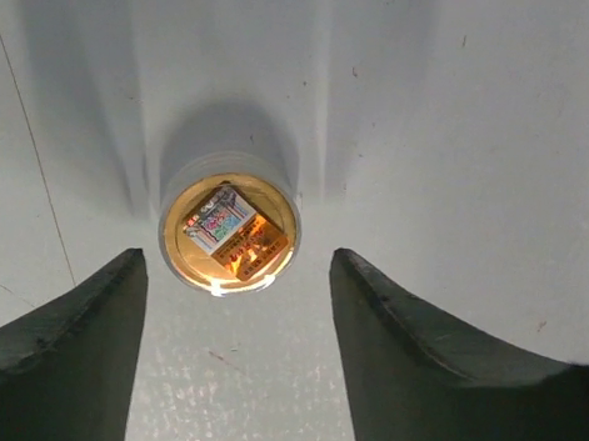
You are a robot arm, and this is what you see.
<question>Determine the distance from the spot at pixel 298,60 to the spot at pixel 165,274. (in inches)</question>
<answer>2.9in.</answer>
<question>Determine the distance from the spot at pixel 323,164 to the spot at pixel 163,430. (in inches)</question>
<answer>4.3in.</answer>
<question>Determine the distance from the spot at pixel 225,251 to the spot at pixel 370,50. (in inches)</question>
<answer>2.6in.</answer>
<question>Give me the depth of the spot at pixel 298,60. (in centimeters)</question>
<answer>14.3cm.</answer>
